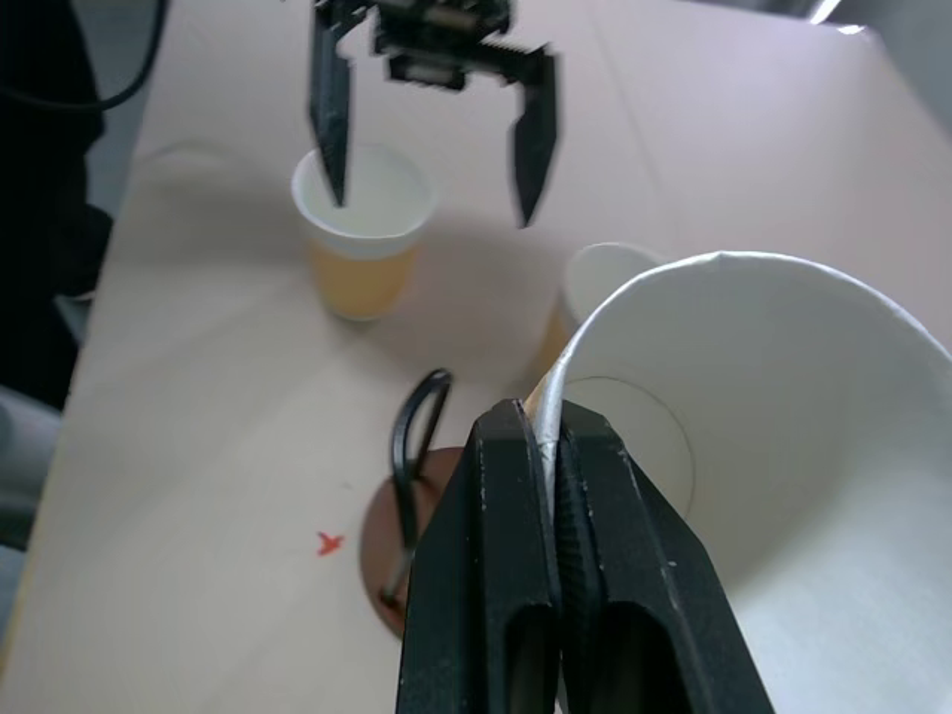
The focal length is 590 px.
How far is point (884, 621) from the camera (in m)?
0.107
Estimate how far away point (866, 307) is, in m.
0.095
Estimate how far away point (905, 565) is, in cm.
10.7
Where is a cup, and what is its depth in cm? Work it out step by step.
Pixel: (362, 244)
Edge pixels: (308, 244), (432, 212)
Size in the image = sqrt((432 - 308)**2 + (244 - 212)**2) = 128 px
Real size ~ 6.5 cm
Depth = focal length * real size / size in the image = 590 * 6.5 / 128 = 30.0 cm
